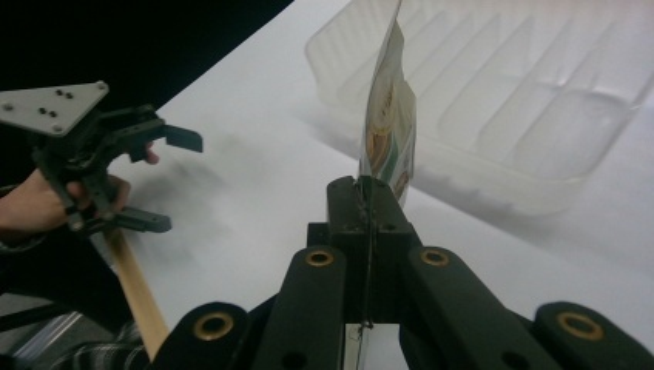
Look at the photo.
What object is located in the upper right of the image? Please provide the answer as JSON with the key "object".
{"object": "translucent plastic tray"}
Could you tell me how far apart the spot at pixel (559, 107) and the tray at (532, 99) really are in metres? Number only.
0.025
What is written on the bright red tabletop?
The tabletop is white, not red.
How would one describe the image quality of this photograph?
The image is somewhat soft and grainy, with limited fine detail.
